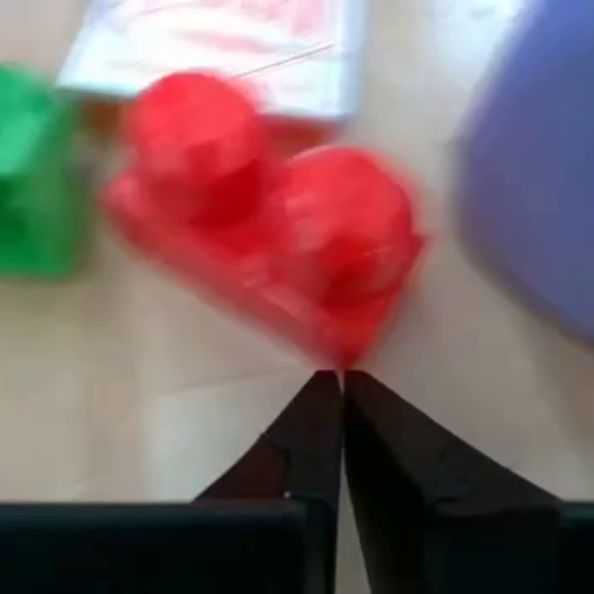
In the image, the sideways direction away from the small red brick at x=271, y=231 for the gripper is right.
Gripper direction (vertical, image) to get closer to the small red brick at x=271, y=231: up.
